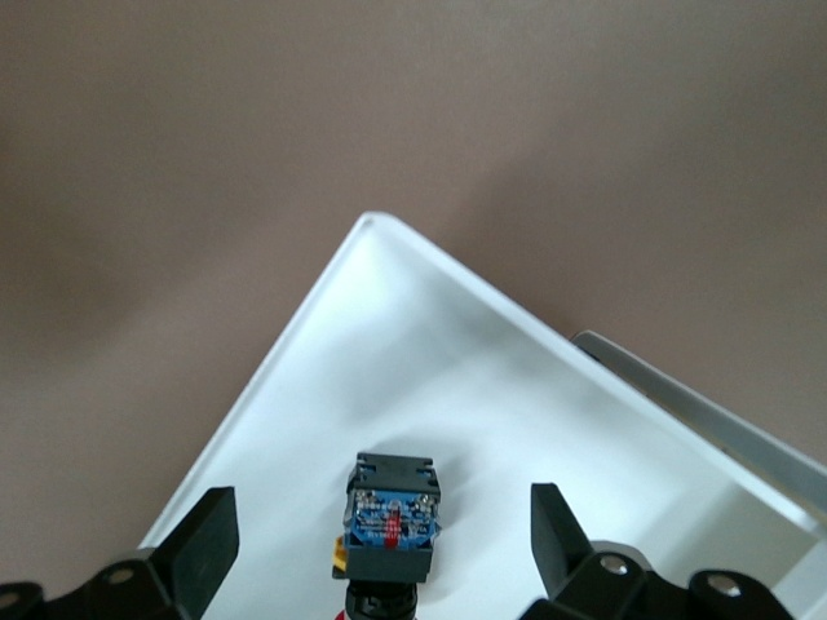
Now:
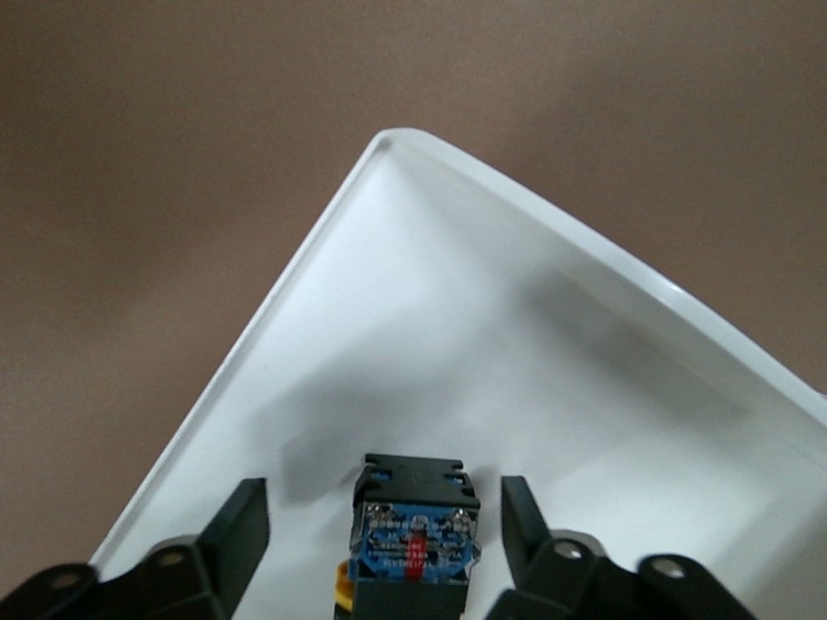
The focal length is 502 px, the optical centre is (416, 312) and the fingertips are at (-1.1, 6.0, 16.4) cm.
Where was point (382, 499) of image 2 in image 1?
[367, 487]
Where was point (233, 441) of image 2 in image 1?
[259, 441]
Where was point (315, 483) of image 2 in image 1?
[321, 475]
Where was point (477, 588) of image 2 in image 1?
[439, 555]
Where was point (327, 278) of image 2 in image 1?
[327, 322]
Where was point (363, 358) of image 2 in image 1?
[355, 382]
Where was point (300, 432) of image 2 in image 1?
[308, 435]
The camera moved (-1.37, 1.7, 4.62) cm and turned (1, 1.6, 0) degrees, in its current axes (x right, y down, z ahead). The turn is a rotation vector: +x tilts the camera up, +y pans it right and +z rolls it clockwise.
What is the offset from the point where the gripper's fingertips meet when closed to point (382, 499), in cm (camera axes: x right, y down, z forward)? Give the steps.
In image 1: (367, 487)
Lens distortion: small
Corrected for the turn = (367, 487) rotated by (-1, -1.6, 0) degrees = (352, 497)
Parallax in x = 352 - 382 = -30 px
Pixels from centre = 352 - 416 = -64 px
Depth = (focal length * move right - pixels from centre * move ahead) / parallax = (502 * (-1.37) - (-64) * 4.62) / (-30) = (-687.74 - (-295.68)) / (-30) = -392.06 / (-30) = 13.1 cm
Right of the camera = (x - centre x) * depth / focal length = (382 - 416) * 13.1 / 502 = -0.9 cm
Down from the camera = (y - centre y) * depth / focal length = (499 - 312) * 13.1 / 502 = 4.9 cm
Offset = (right, down, depth) - fingertips = (-0.9, 4.9, 13.1) - (-1.1, 6.0, 16.4) = (0.2, -1.1, -3.3) cm
Between the fingers? maybe
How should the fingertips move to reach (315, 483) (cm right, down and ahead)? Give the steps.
In image 1: (321, 475)
Lens distortion: small
Corrected for the turn = (321, 475) rotated by (-1, -1.6, 0) degrees = (306, 486)
Parallax in x = 306 - 315 = -9 px, too small to triangulate
Depth ≈ 16.3 cm
Right of the camera = (x - centre x) * depth / focal length = (315 - 416) * 16.3 / 502 = -3.3 cm
Down from the camera = (y - centre y) * depth / focal length = (483 - 312) * 16.3 / 502 = 5.6 cm
Offset = (right, down, depth) - fingertips = (-3.3, 5.6, 16.3) - (-1.1, 6.0, 16.4) = (-2.2, -0.4, -0.1) cm
Between the fingers? maybe
